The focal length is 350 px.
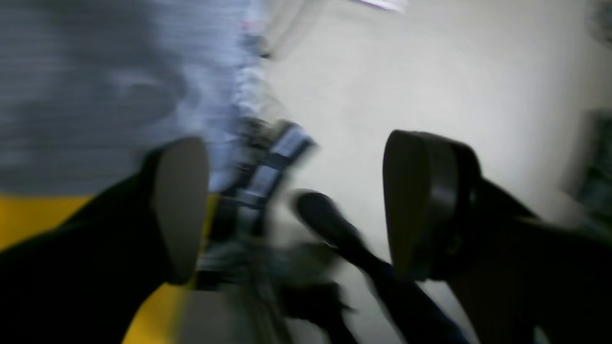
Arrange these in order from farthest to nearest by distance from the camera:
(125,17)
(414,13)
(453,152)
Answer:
(414,13) → (125,17) → (453,152)

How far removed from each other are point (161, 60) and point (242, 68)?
0.04 meters

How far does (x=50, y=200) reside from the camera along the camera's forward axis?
0.20m

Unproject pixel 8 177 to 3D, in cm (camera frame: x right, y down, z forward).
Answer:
(-16.3, 0.3, 18.7)

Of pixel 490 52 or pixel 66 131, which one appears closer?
pixel 66 131

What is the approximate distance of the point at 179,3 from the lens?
0.612 feet

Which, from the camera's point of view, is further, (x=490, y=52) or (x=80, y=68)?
(x=490, y=52)

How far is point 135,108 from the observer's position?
0.20 metres

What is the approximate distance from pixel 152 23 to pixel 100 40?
28mm

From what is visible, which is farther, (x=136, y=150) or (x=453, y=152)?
(x=136, y=150)

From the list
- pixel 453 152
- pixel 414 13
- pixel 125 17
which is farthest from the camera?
pixel 414 13

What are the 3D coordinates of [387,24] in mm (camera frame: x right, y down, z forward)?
(222, -404, 961)

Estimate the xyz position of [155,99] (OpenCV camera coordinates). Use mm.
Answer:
(-87, -42, 201)

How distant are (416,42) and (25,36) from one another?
3.280ft

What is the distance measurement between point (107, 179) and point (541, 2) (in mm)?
1323

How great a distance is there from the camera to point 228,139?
0.741ft

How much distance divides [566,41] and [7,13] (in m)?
1.45

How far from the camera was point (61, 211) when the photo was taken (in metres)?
0.20

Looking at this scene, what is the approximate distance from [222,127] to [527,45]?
1.23 meters

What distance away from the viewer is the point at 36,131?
18.5cm

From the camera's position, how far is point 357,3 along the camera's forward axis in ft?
3.00

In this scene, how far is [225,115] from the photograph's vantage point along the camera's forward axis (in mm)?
218

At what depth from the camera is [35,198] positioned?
0.20 metres
